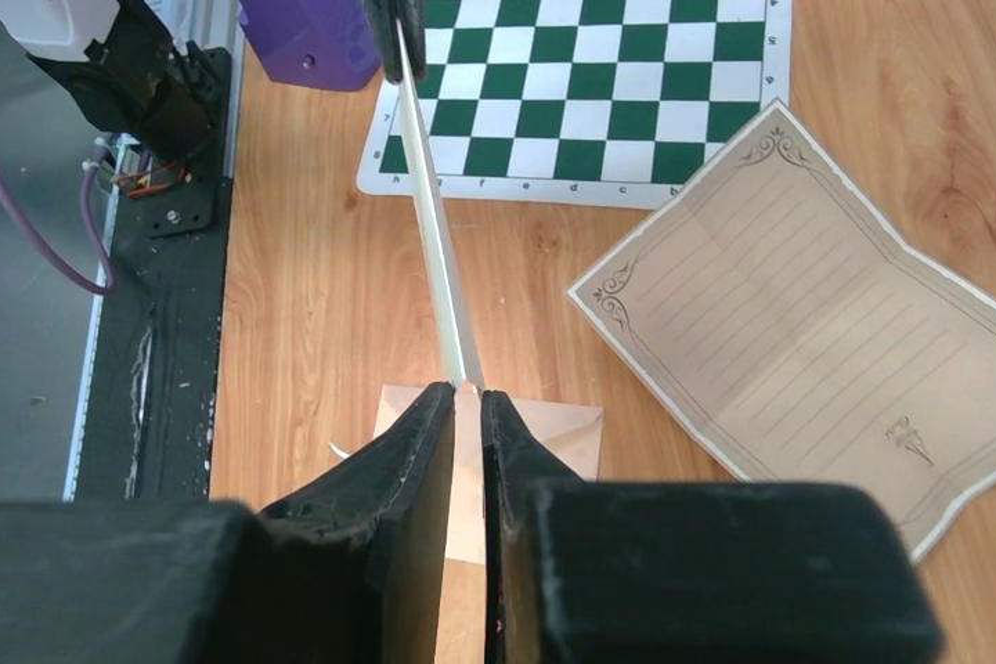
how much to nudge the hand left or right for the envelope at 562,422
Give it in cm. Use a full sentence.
Laterally, the envelope at 562,422 lies away from the gripper tips by 5.5 centimeters to the right.
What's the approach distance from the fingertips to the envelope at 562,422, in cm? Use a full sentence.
In the pointing direction, the distance still to close between the jaws and the envelope at 562,422 is 12.9 centimeters.
